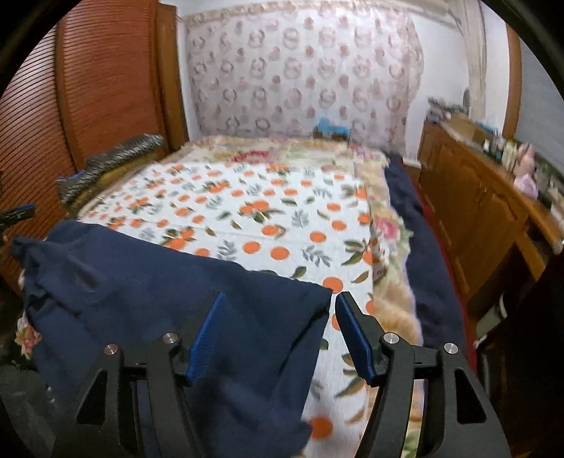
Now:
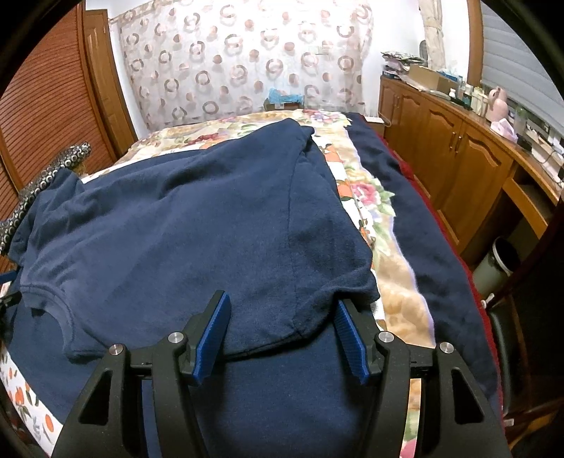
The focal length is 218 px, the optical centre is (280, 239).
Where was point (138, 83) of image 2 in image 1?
[197, 86]
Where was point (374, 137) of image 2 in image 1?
[406, 180]
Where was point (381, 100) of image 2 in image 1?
[422, 144]
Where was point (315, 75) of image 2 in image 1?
[364, 111]
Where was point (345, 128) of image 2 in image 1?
[383, 168]
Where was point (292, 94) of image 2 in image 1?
[340, 125]
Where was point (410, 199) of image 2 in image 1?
[425, 240]
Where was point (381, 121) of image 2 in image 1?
[419, 164]
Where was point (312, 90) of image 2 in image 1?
[359, 125]
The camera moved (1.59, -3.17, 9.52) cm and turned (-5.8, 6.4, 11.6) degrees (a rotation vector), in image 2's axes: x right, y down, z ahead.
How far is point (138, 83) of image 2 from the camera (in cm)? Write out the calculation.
Match in image 1: (197, 86)
Lens distortion: too large to triangulate
Estimated depth ~ 125.3 cm
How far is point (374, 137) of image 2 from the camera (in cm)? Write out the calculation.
Match in image 1: (406, 180)
Lens distortion: too large to triangulate
Estimated depth ~ 82.2 cm
